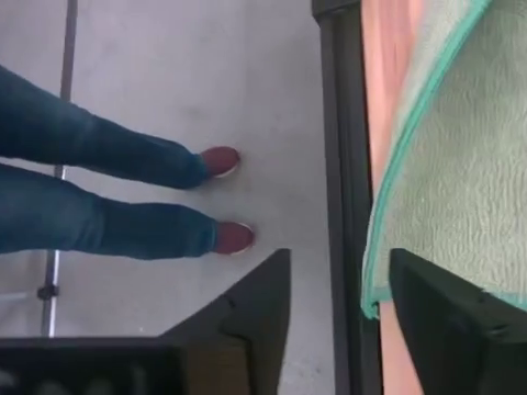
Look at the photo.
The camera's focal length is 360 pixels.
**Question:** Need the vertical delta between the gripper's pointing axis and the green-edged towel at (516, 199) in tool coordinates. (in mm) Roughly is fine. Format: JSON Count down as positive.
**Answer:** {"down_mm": -8}

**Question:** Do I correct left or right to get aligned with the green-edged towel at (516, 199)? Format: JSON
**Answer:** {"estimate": "right"}

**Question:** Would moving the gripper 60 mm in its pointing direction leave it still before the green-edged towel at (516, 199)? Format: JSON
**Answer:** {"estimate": false}

